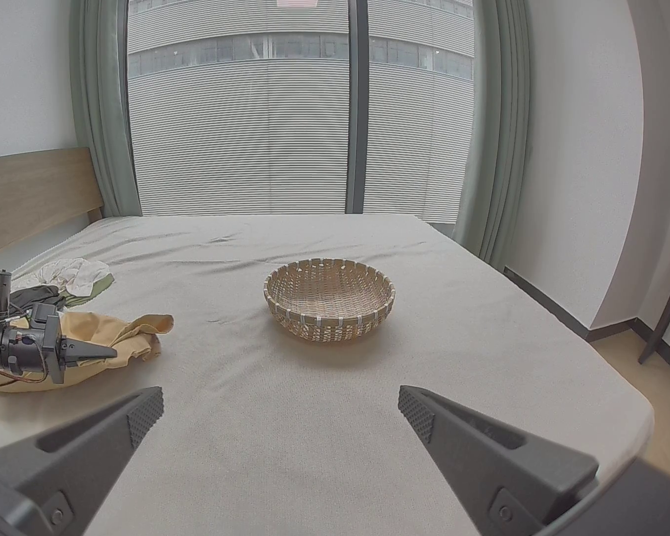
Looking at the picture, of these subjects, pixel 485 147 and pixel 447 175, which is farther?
pixel 447 175

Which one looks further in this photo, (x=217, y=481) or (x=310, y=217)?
(x=310, y=217)

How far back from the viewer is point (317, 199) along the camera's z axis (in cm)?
156.3

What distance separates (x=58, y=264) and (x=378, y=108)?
5.381 feet

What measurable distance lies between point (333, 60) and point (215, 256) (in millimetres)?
1315

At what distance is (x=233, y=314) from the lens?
53.9 centimetres

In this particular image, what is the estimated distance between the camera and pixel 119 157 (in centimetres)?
107.0

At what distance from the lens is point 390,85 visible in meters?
1.271

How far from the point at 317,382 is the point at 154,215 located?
1583 millimetres

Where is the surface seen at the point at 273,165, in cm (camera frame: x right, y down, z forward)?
(-35.0, -61.2, 143.2)

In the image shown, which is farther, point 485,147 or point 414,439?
point 485,147

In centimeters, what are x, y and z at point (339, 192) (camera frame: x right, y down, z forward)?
(3.6, -47.0, 157.3)

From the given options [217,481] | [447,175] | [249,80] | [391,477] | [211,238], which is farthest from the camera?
[447,175]

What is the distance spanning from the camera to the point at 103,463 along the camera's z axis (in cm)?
4.2

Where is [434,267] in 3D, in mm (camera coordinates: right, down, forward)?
(338, -2, 867)

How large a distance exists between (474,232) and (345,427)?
158.2 cm

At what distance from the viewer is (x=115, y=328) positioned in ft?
1.146

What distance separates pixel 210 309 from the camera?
0.548 m

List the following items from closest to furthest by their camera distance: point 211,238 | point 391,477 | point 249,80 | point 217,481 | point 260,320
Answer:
point 217,481 → point 391,477 → point 260,320 → point 211,238 → point 249,80

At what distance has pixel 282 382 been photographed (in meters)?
0.390

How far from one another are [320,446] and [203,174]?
1.536 metres

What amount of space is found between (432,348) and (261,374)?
1.079 ft

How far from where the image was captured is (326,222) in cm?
128.1
